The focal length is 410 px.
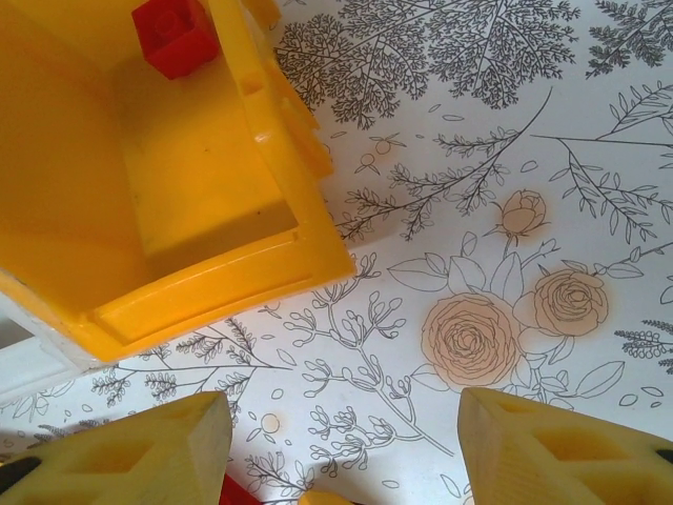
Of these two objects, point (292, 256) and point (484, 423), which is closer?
point (484, 423)

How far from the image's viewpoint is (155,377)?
0.208 meters

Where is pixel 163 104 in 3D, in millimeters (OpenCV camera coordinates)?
(-96, -80, 221)

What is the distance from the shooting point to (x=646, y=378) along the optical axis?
0.150m

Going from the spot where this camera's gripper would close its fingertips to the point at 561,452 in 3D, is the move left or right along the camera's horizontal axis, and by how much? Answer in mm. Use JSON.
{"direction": "right", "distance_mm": 38}

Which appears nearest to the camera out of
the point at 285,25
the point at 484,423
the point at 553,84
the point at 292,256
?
the point at 484,423

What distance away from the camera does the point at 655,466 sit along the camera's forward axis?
59mm

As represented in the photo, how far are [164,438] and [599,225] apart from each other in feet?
0.546

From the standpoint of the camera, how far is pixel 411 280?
17.9cm

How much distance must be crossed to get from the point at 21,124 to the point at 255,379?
0.480 feet

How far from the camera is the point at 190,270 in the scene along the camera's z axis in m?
0.157

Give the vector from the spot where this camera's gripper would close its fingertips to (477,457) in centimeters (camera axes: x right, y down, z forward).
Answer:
(2.7, 0.6, -1.0)

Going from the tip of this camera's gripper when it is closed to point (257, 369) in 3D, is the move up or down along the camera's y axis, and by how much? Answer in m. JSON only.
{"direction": "down", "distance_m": 0.020}

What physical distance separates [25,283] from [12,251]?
0.012 metres

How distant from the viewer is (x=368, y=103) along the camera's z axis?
0.637 feet

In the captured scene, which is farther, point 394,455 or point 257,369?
point 257,369

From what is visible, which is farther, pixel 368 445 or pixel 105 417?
pixel 105 417

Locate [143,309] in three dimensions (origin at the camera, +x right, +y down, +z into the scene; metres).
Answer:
(-0.079, 0.023, 0.164)

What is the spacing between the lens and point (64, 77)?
198 mm

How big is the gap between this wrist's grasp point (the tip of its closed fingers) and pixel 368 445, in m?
0.095

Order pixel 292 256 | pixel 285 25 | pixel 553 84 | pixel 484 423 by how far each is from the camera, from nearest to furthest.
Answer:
pixel 484 423, pixel 292 256, pixel 553 84, pixel 285 25

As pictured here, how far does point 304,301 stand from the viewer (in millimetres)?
191

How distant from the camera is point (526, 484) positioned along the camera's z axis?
63 mm

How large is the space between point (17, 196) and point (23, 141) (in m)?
0.027

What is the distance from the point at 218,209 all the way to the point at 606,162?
0.569 feet

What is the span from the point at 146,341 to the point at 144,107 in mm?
131

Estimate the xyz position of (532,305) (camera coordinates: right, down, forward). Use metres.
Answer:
(0.077, 0.021, 0.164)
